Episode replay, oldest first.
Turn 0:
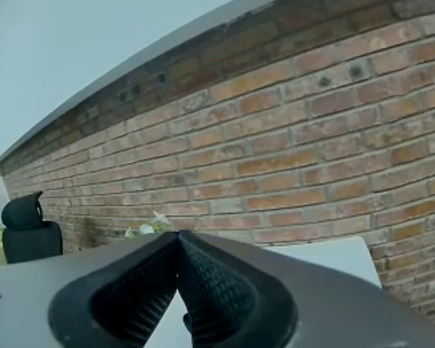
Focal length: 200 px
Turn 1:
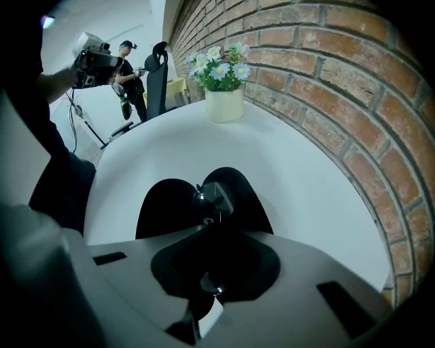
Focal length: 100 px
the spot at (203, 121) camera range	0.28 metres
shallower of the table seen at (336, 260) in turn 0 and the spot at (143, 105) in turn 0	the table seen at (336, 260) in turn 0
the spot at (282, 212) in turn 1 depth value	0.13 metres
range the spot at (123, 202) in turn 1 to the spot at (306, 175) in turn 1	0.35 metres
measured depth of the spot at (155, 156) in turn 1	0.22 metres
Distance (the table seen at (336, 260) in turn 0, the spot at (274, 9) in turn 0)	0.69 metres
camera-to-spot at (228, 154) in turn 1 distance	0.20 metres
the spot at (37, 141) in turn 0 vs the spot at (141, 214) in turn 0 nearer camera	the spot at (141, 214) in turn 0
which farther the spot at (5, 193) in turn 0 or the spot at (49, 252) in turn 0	the spot at (5, 193) in turn 0
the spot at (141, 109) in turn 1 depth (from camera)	1.12 metres
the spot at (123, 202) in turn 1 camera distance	0.16 metres
